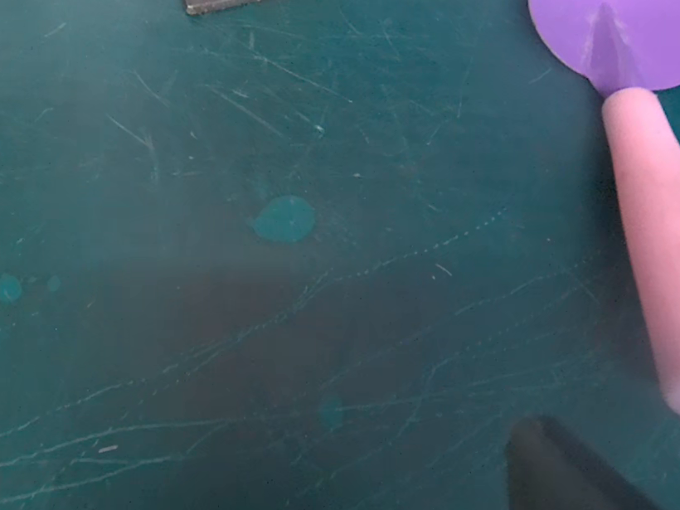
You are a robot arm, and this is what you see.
Depth to the purple toy shovel at (646, 167), please. [m] Roughly is fine. Reply in plain English.
Estimated at 0.20 m.
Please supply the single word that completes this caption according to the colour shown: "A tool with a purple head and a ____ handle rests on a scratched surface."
Pink
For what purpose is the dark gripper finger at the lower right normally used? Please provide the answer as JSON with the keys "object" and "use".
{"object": "gripper finger", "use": "grasping and holding objects"}
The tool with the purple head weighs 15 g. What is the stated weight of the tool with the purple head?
The tool with the purple head weighs 15 g.
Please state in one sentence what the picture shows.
The picture shows a tool with a rounded purple head and a pink handle on a scratched, dark teal surface, with a dark gripper finger at the lower right and part of a greyish-brown object at the top edge.
Let me check the distance from pixel (512, 13) to pixel (634, 493). [m] Roughly is fine. Reply in plain English.
Around 0.20 m.
